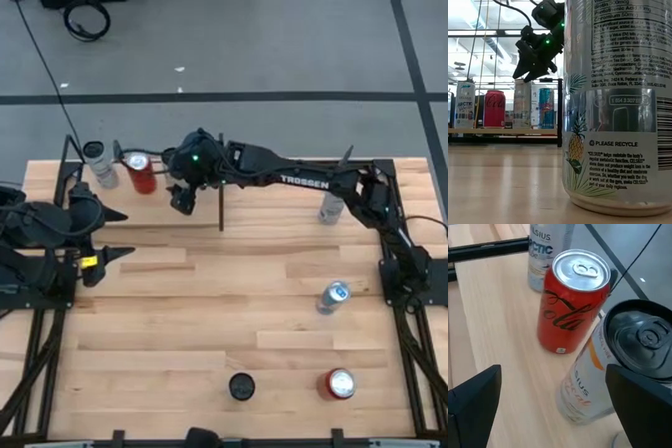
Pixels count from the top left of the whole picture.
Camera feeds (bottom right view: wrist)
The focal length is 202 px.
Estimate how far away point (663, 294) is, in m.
1.611
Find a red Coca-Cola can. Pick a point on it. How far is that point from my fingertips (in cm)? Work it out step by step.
Where the fingertips would meet: pixel (556, 371), depth ≈ 10.9 cm
Red Coca-Cola can: pixel (573, 298), depth ≈ 17.8 cm
Ahead = object depth - fingertip depth = 17.8 - 10.9 = 6.9 cm
Right of the fingertips ≈ 2.2 cm
Down from the fingertips ≈ -5.3 cm
Straight-line distance = √(ahead² + right² + down²) = √(6.9² + 2.2² + (-5.3)²) = 9.0 cm
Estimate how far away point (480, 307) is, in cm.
30.5
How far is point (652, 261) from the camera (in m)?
1.821
